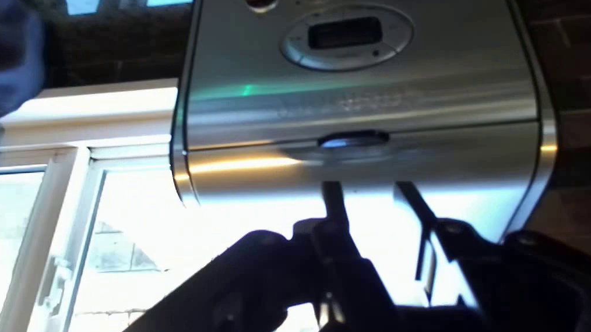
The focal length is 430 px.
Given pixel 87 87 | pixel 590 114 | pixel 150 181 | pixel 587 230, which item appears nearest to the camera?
pixel 587 230

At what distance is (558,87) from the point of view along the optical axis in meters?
0.511

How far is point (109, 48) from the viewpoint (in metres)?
0.602

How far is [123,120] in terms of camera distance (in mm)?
597

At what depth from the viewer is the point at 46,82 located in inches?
22.68

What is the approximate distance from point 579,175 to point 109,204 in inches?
23.87

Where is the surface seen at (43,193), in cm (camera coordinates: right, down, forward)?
(-34.0, 3.7, 57.2)

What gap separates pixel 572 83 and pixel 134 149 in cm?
58.0

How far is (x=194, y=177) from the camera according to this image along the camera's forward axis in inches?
9.03

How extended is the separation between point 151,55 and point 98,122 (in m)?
0.122

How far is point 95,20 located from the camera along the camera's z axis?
22.06 inches

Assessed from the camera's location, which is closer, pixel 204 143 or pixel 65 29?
pixel 204 143

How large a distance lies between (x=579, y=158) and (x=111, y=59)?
60.9 centimetres

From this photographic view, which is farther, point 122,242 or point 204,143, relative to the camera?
point 122,242

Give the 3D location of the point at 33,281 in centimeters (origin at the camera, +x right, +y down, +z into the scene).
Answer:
(-31.9, 14.1, 51.7)

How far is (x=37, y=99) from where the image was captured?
1.876 feet

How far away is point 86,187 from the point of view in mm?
617
